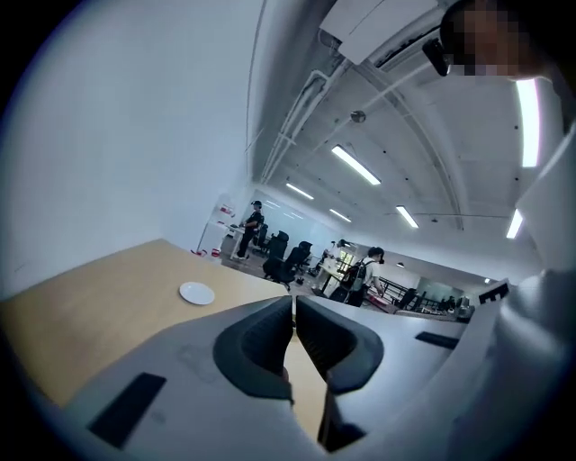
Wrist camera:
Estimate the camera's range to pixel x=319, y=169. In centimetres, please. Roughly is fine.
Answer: Roughly 406 centimetres.
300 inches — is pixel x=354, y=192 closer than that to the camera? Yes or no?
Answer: Yes.
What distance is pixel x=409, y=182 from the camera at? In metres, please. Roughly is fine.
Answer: I'd say 2.52 metres.
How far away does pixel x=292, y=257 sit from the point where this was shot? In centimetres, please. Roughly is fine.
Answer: Depth: 262 centimetres.
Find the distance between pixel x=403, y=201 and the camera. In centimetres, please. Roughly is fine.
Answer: Looks like 322 centimetres.
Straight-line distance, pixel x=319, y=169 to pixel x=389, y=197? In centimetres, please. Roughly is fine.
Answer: About 233 centimetres apart.
